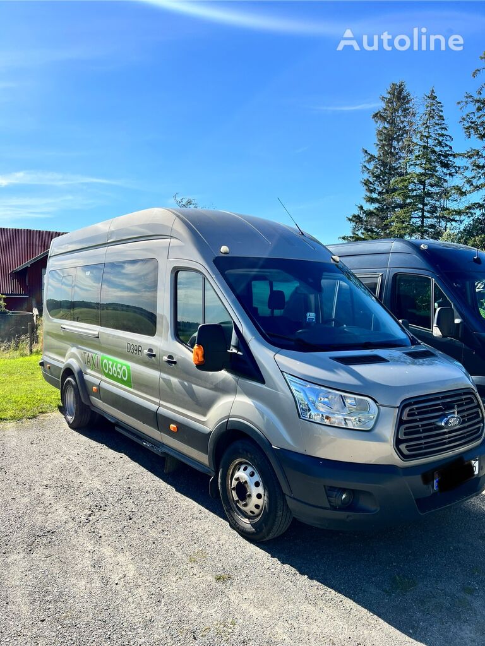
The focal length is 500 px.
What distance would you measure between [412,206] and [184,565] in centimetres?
3530

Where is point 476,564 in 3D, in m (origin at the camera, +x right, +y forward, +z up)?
(1.66, 3.53, -1.72)

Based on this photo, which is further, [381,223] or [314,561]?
[381,223]

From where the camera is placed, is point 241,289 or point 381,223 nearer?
point 241,289

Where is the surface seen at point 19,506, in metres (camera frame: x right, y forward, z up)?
(-1.99, 4.43, -1.64)

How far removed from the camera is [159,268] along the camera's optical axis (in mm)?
4867

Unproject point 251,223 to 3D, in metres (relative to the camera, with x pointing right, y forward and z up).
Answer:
(0.08, 4.80, 0.96)

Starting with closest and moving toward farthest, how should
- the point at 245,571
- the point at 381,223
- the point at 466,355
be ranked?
the point at 245,571 < the point at 466,355 < the point at 381,223

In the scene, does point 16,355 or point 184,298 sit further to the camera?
point 16,355

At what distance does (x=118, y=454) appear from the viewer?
583cm

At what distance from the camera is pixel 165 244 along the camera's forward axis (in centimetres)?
480

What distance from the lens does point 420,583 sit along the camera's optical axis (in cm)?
330

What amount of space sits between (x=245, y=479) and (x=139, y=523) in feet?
3.49

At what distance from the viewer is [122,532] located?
3979 millimetres

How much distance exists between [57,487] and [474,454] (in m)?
3.78

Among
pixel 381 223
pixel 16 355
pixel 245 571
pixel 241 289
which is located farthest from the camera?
pixel 381 223

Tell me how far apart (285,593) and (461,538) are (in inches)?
63.4

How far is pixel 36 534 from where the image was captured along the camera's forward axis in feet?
12.9

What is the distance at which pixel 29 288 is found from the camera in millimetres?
36562

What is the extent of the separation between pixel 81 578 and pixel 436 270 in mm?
5782

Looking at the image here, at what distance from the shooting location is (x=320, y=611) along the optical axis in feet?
9.85

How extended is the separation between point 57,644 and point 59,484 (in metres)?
2.36

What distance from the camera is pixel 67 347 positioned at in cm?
704
